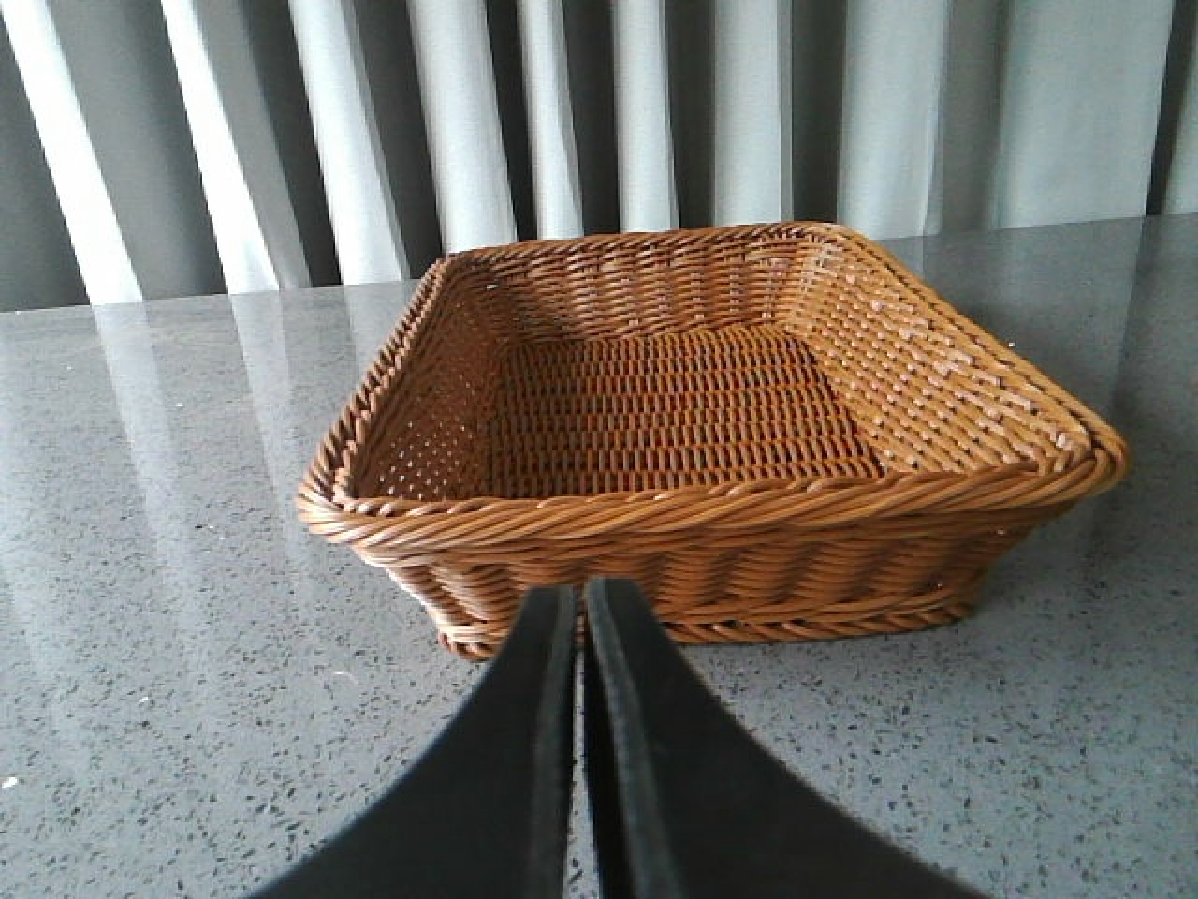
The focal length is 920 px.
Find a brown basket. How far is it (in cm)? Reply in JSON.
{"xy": [742, 420], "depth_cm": 43.1}
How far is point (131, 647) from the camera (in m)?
0.320
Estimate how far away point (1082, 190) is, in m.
0.767
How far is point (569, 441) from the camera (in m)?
0.423
